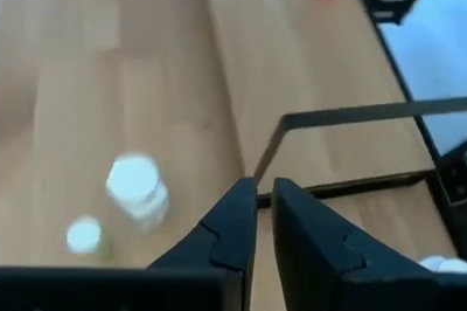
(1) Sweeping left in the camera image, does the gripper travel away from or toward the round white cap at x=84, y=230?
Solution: toward
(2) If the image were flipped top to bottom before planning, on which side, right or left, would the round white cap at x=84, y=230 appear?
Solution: left
